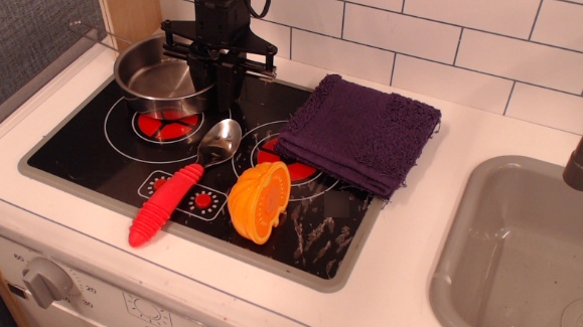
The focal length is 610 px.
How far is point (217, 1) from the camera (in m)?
0.47
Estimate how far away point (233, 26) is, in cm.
49.2
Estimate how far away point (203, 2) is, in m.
0.47
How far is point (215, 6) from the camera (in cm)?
47.2
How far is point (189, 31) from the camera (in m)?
0.51
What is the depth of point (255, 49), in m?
0.49
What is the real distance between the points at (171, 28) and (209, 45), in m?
0.04
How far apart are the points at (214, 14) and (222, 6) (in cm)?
1.0
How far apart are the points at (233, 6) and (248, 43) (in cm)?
3.1
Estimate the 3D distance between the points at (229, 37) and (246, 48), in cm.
1.7
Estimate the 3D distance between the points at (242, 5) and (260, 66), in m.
0.05
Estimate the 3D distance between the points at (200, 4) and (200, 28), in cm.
2.1
